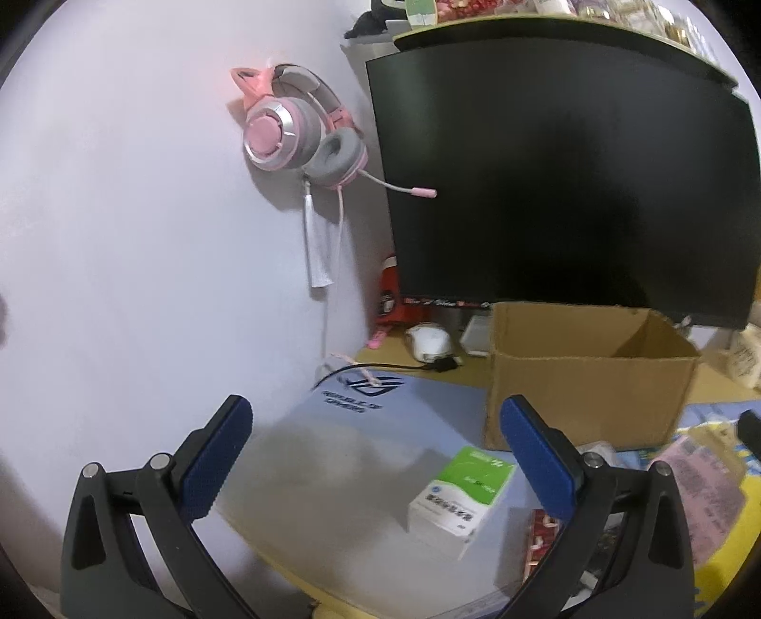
<question>Seen in the photo, is the brown cardboard box at <609, 374> positioned left or right of the pink headset?
Options: left | right</question>
<answer>right</answer>
<question>Looking through the camera, how would the brown cardboard box at <609, 374> have to move, left/right, up/down and forward/back, to end up at the white mouse at <429, 340>?
Options: 10.1 cm to the left, 0.6 cm up, 27.1 cm forward | 10.1 cm to the right, 0.6 cm up, 27.1 cm forward</question>
<answer>10.1 cm to the left, 0.6 cm up, 27.1 cm forward</answer>
<question>Answer down or up: on screen, which way is the white mouse from the pink headset?
Options: down | up</question>
<answer>down</answer>
<question>depth check: moving the pink headset to the white mouse, does it go closer to the camera or farther from it?
Options: farther | closer</question>
<answer>farther</answer>
<question>Does the white mouse measure narrower than 15 cm?
Options: Yes | No</question>
<answer>Yes</answer>
